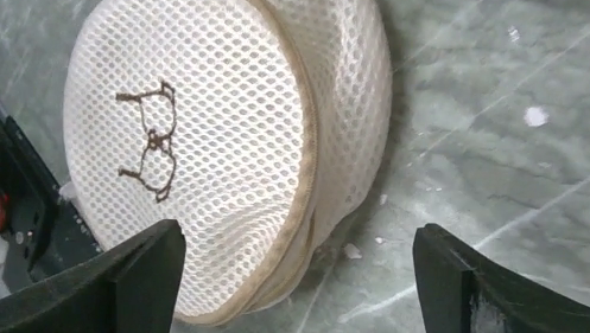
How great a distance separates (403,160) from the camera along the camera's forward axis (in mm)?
209

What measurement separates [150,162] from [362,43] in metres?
0.114

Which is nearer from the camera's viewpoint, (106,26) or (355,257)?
(355,257)

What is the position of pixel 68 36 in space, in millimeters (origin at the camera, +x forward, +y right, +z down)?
(385, -166, -96)

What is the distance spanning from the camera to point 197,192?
226 millimetres

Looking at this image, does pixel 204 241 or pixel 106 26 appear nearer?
pixel 204 241

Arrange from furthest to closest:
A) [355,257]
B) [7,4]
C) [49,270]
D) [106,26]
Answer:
[7,4] → [49,270] → [106,26] → [355,257]

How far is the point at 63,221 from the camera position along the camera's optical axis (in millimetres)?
395

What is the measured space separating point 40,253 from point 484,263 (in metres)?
0.394

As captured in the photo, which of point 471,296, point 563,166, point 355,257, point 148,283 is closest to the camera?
point 471,296

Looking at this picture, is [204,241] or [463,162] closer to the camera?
[463,162]

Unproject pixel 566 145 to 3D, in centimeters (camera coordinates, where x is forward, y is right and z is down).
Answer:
(16.8, 9.1, -0.7)

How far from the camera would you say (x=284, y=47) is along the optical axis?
0.649ft

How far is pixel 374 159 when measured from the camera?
0.205 m

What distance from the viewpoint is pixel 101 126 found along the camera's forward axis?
0.850ft

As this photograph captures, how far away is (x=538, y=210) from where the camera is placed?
175 mm

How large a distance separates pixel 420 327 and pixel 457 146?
7.5cm

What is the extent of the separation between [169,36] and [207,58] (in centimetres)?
2.5

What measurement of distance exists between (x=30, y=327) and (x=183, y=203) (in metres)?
0.154

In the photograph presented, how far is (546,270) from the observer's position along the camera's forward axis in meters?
0.173

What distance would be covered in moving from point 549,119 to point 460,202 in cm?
4.4

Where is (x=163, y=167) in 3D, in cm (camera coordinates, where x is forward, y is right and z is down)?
(23.9, -6.0, 0.1)

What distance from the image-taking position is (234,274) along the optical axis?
0.722ft
